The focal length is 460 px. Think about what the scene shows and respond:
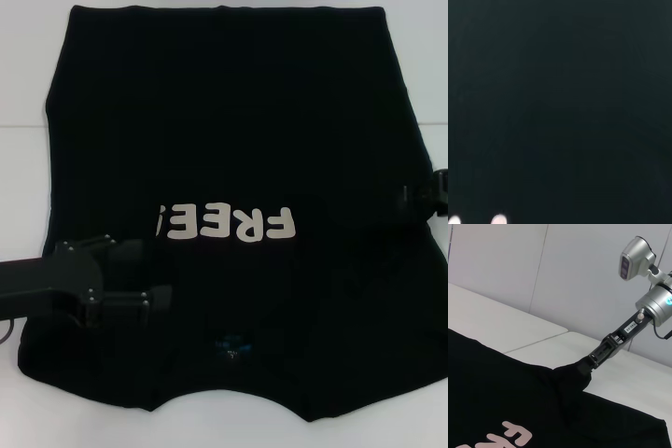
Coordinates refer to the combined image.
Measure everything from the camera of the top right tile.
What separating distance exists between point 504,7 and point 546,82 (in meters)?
0.095

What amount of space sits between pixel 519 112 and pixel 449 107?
68mm

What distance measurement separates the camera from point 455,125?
363 millimetres

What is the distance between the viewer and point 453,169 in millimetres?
344

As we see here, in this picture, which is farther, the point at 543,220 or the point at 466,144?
the point at 466,144

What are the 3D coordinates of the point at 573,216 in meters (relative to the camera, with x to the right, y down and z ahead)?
(0.008, 0.063, 0.283)

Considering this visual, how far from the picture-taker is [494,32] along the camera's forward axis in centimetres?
38.8

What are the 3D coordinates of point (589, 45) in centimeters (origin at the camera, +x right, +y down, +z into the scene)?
(2.1, -4.9, 33.6)

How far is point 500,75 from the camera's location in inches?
14.30

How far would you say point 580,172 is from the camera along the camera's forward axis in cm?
29.4

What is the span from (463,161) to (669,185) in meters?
0.154

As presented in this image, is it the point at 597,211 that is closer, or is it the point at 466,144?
the point at 597,211

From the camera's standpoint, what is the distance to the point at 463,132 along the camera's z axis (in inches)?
14.00

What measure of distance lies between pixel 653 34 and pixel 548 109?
0.089 meters

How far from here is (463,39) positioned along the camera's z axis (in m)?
0.402

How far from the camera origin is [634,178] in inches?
10.84

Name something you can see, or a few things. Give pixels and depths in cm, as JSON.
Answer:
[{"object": "shirt", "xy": [573, 68], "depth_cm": 33.3}]
